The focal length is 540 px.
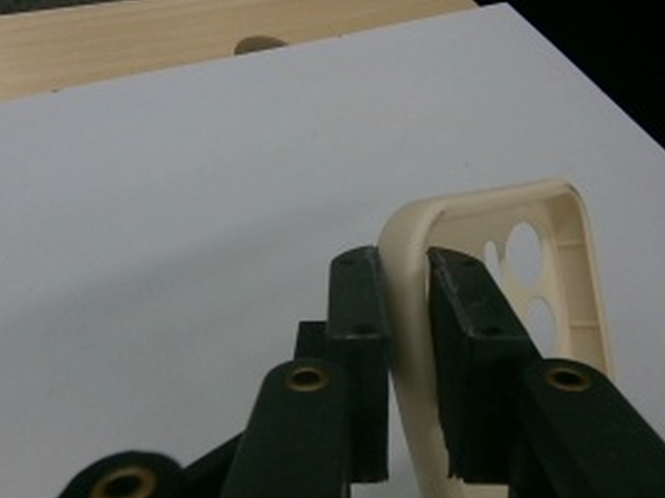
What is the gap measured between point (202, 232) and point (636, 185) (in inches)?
12.44

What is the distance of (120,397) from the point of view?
225 mm

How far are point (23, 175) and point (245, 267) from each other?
0.12 meters

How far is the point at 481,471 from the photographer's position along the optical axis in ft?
0.26

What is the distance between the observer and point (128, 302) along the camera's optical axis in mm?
249

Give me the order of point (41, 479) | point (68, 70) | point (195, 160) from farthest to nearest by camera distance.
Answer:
point (68, 70)
point (195, 160)
point (41, 479)

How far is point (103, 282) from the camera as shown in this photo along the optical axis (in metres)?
0.25

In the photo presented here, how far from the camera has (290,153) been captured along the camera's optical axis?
0.33 meters

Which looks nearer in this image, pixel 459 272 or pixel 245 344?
pixel 459 272

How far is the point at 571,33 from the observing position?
1.00 metres

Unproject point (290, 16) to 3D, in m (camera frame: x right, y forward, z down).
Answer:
(-0.034, 0.437, -0.187)

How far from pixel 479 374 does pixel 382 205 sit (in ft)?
0.81

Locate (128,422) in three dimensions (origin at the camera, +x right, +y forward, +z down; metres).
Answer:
(-0.082, 0.220, 0.070)

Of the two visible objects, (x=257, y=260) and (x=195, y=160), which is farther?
(x=195, y=160)

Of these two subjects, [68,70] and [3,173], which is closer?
[3,173]

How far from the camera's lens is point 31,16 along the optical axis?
365 mm

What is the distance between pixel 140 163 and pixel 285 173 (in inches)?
3.09

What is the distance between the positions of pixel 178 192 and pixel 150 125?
0.05m

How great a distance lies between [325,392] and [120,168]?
0.837 ft

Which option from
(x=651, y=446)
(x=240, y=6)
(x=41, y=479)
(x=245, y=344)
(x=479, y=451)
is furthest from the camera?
(x=240, y=6)

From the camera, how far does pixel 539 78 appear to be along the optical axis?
438mm

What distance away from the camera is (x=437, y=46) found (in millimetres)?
427

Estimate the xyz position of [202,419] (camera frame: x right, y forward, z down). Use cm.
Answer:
(-5.4, 22.7, 7.2)
